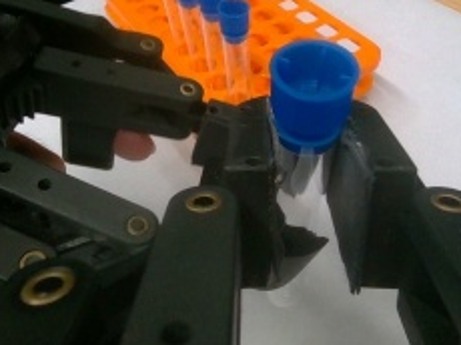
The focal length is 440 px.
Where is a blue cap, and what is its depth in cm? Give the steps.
Position in the image: (313, 65)
Edges: (314, 41), (314, 151)
Size in the image = 151 - 41 = 110 px
Real size ≈ 1.9 cm
Depth = focal length × real size / size in the image = 440 × 1.9 / 110 = 7.6 cm
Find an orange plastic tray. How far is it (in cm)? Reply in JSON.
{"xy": [285, 19], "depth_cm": 32.4}
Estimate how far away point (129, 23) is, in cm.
34.4
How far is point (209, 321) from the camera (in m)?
0.046
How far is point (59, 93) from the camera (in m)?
0.137
